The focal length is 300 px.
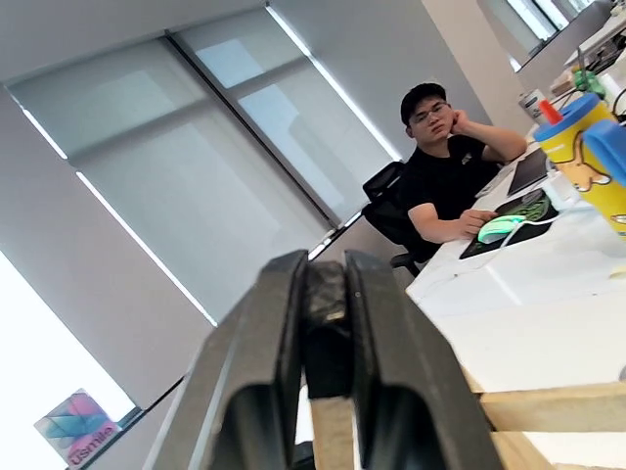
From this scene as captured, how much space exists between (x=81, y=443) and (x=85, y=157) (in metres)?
1.420

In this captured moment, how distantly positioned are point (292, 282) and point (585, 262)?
56.2 cm

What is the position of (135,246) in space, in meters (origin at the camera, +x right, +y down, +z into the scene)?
(-0.949, -0.015, 1.551)

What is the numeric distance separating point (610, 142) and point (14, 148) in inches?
86.32

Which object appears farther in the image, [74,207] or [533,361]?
[74,207]

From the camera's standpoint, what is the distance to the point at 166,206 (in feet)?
5.701

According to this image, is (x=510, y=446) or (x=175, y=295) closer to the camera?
(x=510, y=446)

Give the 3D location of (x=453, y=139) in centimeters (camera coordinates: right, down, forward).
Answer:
(59.4, -48.0, 130.4)

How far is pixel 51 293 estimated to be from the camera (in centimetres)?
137.6

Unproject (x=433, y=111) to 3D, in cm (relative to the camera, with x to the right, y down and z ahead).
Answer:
(46.3, -54.9, 118.6)

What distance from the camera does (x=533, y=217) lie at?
2.243 feet

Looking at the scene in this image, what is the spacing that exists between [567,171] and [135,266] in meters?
1.711

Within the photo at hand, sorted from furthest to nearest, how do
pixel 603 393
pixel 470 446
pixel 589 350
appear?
1. pixel 589 350
2. pixel 603 393
3. pixel 470 446

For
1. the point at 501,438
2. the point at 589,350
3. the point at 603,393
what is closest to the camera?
the point at 603,393

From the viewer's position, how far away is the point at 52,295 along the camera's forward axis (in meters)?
1.376

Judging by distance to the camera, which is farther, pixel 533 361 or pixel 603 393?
pixel 533 361

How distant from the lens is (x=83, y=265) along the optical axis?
1446 millimetres

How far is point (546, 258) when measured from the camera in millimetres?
536

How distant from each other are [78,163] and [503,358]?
2.066m

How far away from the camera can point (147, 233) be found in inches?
65.28

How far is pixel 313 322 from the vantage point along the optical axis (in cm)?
7.2

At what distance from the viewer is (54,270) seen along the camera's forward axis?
1398 mm

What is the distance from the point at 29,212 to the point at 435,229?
1.836m
